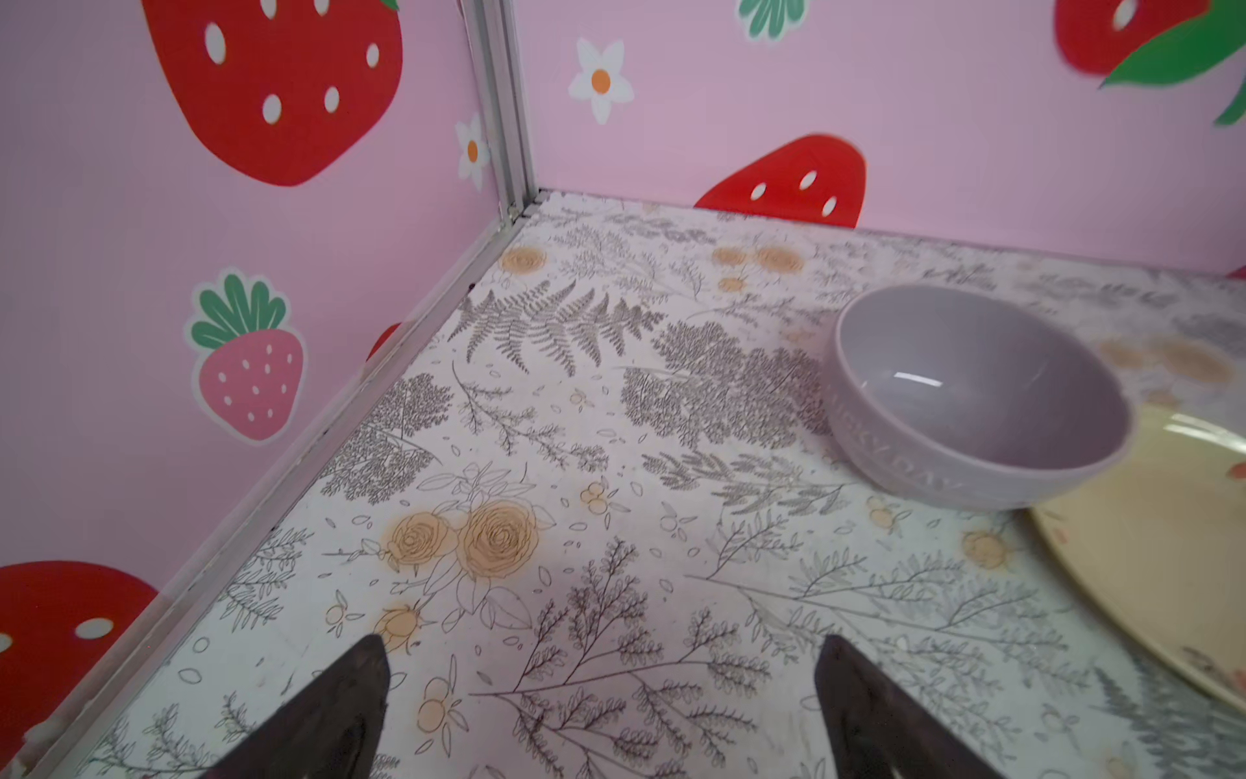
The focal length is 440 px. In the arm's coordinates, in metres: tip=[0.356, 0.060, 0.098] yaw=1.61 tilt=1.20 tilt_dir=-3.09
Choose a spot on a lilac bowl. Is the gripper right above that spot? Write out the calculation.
Lilac bowl: at (977, 398)
Where the gripper would land: (620, 723)
Offset right in the image ≈ 0.205 m
Offset up in the image ≈ 0.140 m
Image right, in the arm's axes = (cos(yaw), sin(yaw)) = (cos(1.61), sin(1.61)) = (-0.039, 0.999)
Image up, in the arm's axes = (-sin(yaw), cos(yaw)) = (-0.999, -0.039)
Move = offset right * image right + offset up * image up = 0.205 * (-0.039, 0.999) + 0.140 * (-0.999, -0.039) = (-0.148, 0.199) m
Goal = tip + move = (0.356, 0.060) + (-0.148, 0.199) = (0.208, 0.259) m
Length of the move = sqrt((-0.148)^2 + 0.199^2) = 0.248 m
Lined up (within 0.02 m)? 0.248 >= 0.02, so no
